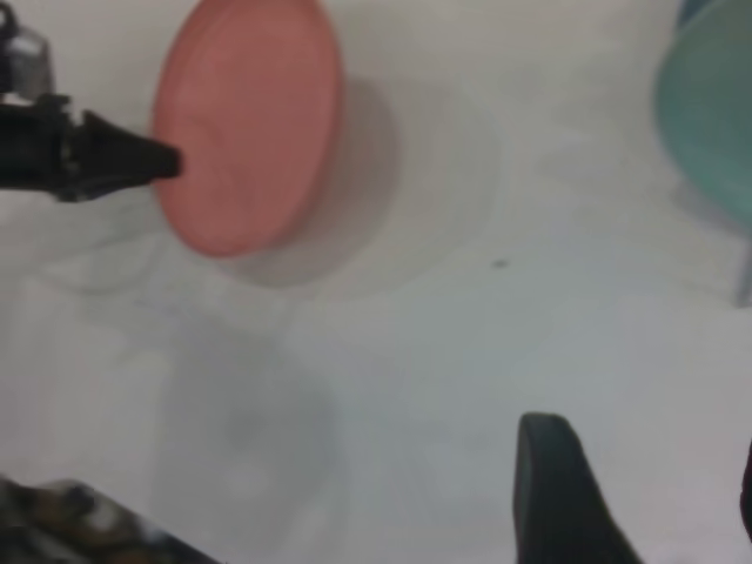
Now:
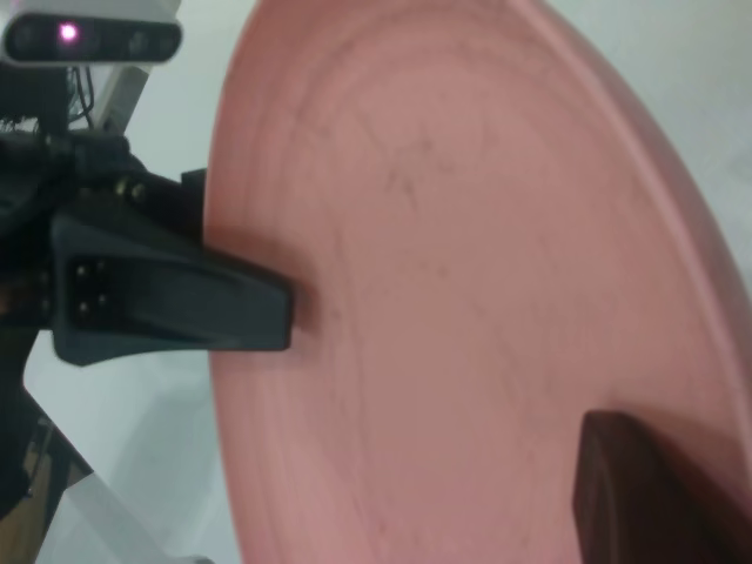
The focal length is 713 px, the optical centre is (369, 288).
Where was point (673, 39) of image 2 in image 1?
[501, 79]
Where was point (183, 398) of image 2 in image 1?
[39, 345]
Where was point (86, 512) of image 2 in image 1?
out of view
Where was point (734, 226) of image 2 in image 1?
[540, 204]
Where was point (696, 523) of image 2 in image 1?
on the gripper
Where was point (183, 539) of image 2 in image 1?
[42, 471]
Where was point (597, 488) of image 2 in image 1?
on the gripper
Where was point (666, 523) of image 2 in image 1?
on the gripper
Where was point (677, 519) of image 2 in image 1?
on the gripper
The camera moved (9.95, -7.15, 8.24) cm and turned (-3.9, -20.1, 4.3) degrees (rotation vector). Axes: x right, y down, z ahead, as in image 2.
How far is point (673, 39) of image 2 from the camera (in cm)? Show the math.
Same point in image 1: (501, 79)
Lens distortion: small
Corrected for the turn = (501, 79) rotated by (3.9, 20.1, -4.3) degrees = (776, -30)
Parallax in x = 776 - 673 = 103 px
Pixels from centre = 776 - 369 = 407 px
Depth = (focal length × move right - pixels from centre × move ahead) / parallax = (713 × 9.95 - 407 × 8.24) / 103 = (7094.35 - 3353.68) / 103 = 3740.67 / 103 = 36.3 cm
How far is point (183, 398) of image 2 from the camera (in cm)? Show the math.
Same point in image 1: (39, 345)
Lens distortion: small
Corrected for the turn = (39, 345) rotated by (3.9, 20.1, -4.3) degrees = (313, 306)
Parallax in x = 313 - 183 = 130 px
Pixels from centre = 313 - 369 = -56 px
Depth = (focal length × move right - pixels from centre × move ahead) / parallax = (713 × 9.95 - (-56) × 8.24) / 130 = (7094.35 - (-461.44)) / 130 = 7555.79 / 130 = 58.1 cm
